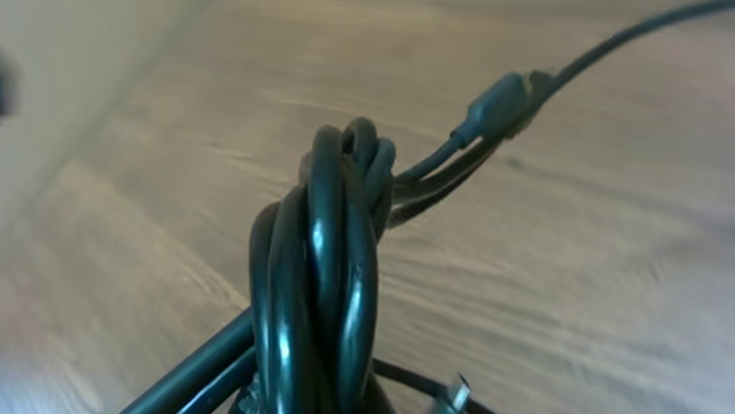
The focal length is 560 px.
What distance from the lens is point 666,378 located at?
1.079ft

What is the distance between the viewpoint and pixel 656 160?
1.322 feet

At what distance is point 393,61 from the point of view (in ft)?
1.980

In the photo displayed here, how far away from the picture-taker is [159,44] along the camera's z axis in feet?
3.024

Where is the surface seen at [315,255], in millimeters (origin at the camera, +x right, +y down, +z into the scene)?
(-7, 7, 79)

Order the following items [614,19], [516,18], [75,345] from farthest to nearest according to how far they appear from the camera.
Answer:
[75,345] > [516,18] > [614,19]

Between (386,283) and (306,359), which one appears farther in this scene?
(386,283)

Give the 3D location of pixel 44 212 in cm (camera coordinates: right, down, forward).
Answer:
(-48.5, 0.8, 81.0)

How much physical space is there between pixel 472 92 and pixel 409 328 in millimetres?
229

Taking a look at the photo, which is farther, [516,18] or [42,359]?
[42,359]

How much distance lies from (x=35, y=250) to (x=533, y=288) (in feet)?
2.240

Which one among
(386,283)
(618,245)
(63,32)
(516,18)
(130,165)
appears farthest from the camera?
(63,32)

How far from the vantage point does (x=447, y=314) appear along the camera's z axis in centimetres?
41.3

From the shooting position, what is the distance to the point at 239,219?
582mm

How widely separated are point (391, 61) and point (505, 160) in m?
0.205

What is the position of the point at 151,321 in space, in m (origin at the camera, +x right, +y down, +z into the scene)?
(-0.219, 0.115, 0.560)

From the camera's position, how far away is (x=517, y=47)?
0.526 m

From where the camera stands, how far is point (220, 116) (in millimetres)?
711

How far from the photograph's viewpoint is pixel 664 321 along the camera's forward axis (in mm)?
345

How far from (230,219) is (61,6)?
0.491 metres

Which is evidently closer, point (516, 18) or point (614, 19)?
point (614, 19)

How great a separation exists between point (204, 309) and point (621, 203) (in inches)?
14.58

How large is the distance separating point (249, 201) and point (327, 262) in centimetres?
52.5
